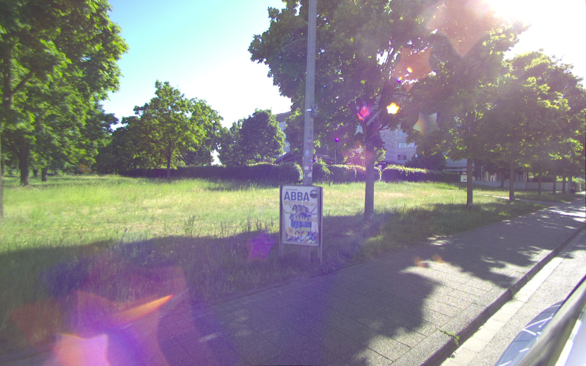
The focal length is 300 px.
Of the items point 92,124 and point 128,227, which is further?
point 92,124

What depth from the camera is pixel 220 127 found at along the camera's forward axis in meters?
46.4

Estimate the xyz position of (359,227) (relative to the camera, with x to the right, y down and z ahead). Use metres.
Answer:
(1.88, 1.21, 8.01)

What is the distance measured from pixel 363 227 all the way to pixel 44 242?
6734 mm

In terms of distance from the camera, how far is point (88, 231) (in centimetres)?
667

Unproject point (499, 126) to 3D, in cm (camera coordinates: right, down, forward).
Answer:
(883, -213, 1270)

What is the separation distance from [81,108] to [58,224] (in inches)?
663

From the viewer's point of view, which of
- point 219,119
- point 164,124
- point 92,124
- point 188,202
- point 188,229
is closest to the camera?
point 188,229

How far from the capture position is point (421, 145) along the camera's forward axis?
15.0 m

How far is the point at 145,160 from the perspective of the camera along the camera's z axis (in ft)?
104

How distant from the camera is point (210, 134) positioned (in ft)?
145

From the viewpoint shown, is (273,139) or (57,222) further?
(273,139)

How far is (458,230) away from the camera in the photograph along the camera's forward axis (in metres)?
8.16

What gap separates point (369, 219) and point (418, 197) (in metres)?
12.6

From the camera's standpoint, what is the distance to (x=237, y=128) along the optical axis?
3648cm

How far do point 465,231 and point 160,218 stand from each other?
29.1 feet

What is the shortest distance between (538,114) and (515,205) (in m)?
5.72

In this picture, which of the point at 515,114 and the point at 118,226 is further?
the point at 515,114

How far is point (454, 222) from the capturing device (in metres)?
8.98

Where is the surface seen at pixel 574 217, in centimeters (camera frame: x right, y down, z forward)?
(1176, 151, 1249)

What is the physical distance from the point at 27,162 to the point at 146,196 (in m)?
19.2

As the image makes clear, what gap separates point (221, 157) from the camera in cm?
4154

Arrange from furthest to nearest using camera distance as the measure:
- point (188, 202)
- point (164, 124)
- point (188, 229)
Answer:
point (164, 124)
point (188, 202)
point (188, 229)
